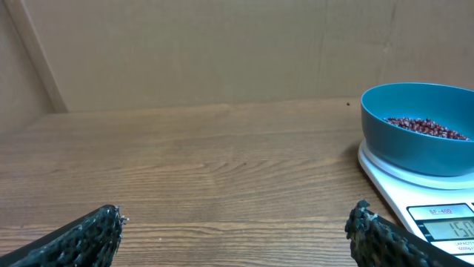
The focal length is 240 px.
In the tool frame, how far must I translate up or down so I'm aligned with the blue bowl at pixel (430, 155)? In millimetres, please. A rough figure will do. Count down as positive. 63
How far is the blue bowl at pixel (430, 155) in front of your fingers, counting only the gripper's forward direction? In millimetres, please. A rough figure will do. 153
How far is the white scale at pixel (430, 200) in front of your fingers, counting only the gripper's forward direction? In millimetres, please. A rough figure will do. 139
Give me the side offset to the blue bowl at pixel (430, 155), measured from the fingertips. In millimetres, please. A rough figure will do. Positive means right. 210
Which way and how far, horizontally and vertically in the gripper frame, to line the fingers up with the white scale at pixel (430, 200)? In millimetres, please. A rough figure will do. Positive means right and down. 218, 114
